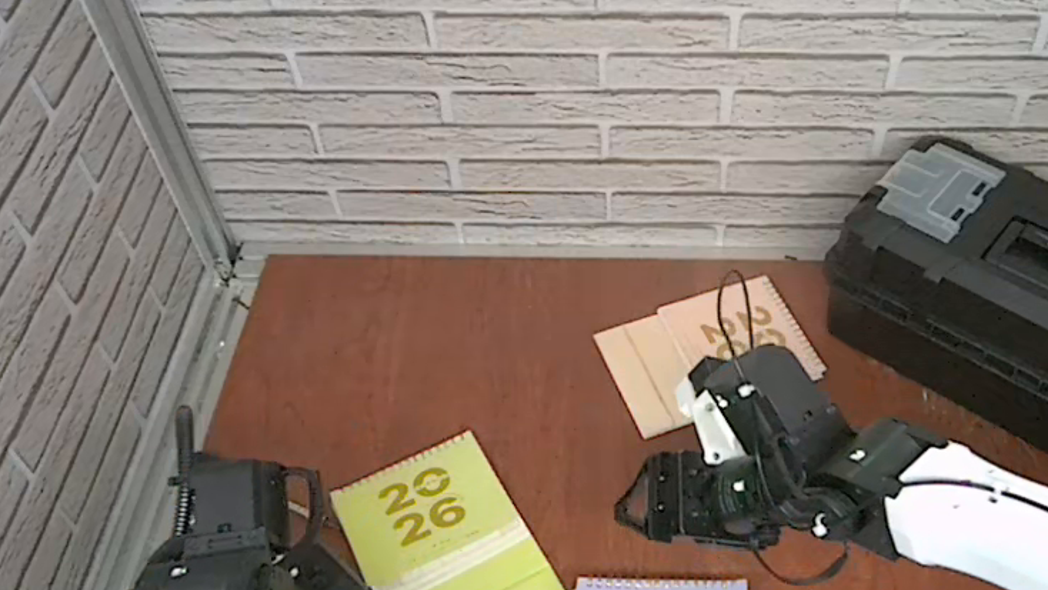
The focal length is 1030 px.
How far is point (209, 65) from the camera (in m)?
1.080
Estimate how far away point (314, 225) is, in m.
1.250
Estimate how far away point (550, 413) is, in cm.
109.1
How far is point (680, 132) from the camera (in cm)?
115.2
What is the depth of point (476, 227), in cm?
125.0
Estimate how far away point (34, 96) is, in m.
0.910
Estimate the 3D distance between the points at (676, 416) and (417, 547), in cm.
29.6
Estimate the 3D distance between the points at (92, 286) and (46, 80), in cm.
19.4
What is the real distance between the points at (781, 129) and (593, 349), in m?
0.322
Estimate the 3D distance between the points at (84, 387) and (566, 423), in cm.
46.2
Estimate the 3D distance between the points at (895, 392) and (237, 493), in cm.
68.7
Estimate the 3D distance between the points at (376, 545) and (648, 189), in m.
0.509
